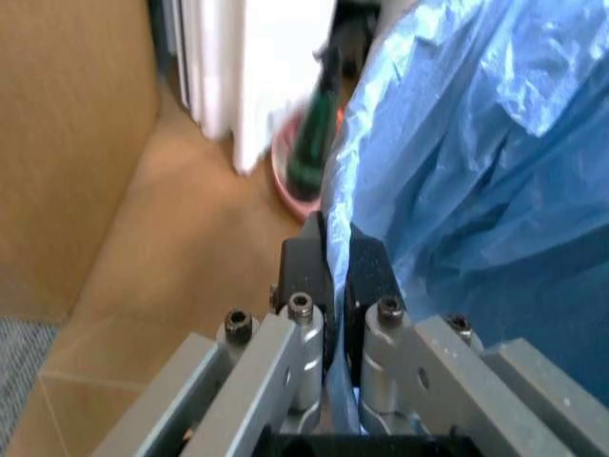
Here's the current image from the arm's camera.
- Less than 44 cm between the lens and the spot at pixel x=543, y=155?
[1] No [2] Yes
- 2
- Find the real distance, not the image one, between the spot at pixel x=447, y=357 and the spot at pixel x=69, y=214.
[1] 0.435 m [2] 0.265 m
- 1
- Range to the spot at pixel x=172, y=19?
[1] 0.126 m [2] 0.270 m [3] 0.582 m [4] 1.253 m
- 3
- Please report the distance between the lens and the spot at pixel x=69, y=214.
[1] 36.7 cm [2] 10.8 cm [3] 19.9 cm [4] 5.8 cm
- 1
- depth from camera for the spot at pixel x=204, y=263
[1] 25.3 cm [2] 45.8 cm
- 2
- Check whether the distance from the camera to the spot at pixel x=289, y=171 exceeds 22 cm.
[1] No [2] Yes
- 2
